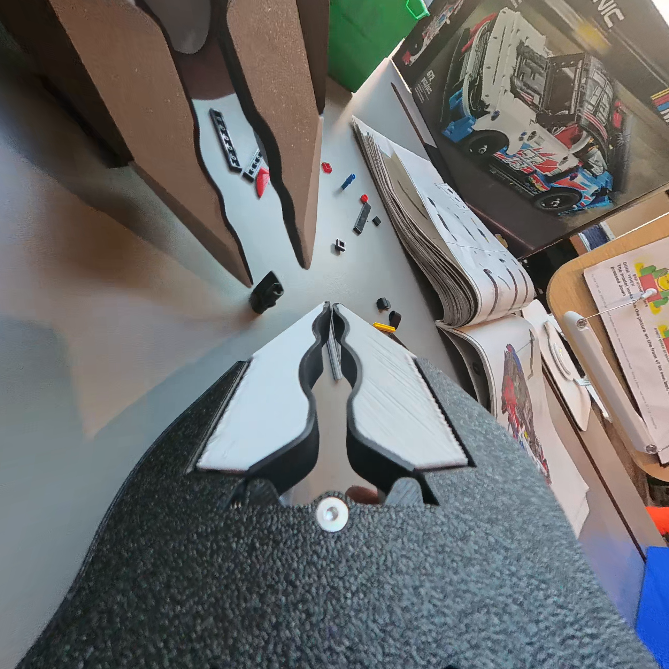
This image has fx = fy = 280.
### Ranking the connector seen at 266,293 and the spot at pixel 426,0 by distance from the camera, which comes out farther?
The more distant is the spot at pixel 426,0.

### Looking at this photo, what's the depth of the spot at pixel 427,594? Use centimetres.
Close to 4.2 cm.

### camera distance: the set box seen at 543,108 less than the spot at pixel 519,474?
No

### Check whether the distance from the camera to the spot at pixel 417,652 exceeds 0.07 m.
No

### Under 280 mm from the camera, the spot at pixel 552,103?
No

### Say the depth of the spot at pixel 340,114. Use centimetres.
It's roughly 32.0 cm from the lens.

